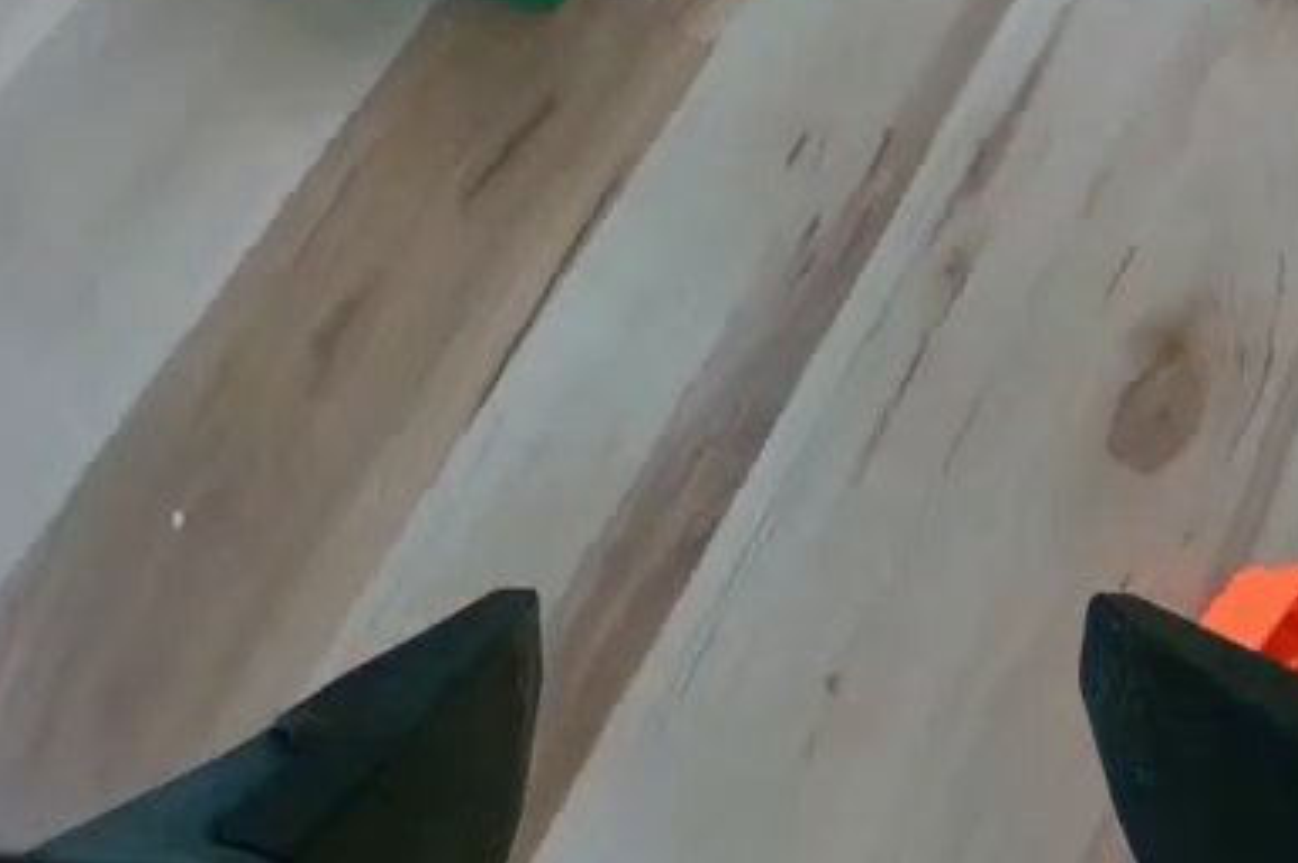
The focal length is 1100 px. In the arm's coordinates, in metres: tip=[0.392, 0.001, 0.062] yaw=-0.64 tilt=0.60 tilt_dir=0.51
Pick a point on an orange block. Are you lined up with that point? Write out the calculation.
Orange block: pixel (1282, 611)
Where the gripper would land if it went straight down: (674, 658)
Gap right in the image ≈ 0.100 m
Gap up in the image ≈ 0.007 m
Image right, in the arm's axes = (cos(yaw), sin(yaw)) = (cos(-0.64), sin(-0.64)) = (0.802, -0.597)
Image up, in the arm's axes = (-sin(yaw), cos(yaw)) = (0.597, 0.802)
Move = gap right * image right + gap up * image up = 0.100 * (0.802, -0.597) + 0.007 * (0.597, 0.802) = (0.084, -0.054) m
Goal = tip + move = (0.392, 0.001) + (0.084, -0.054) = (0.476, -0.053) m
Distance to move = sqrt(0.084^2 + (-0.054)^2) = 0.100 m
Lined up (within 0.02 m)? 0.100 >= 0.02, so no
